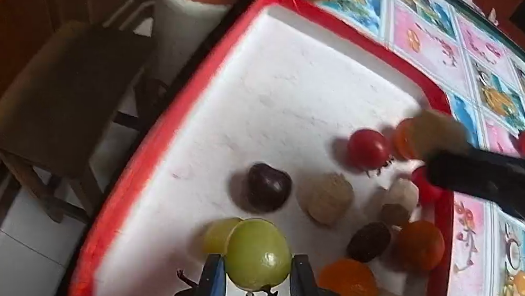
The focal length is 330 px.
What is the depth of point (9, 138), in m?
0.471
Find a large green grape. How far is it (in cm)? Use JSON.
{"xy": [256, 252], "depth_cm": 11.5}
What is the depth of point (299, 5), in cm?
26.6
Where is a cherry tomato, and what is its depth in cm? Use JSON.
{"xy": [368, 149], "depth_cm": 21.7}
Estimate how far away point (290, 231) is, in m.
0.197
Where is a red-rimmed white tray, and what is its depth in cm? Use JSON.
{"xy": [291, 79], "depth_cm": 25.4}
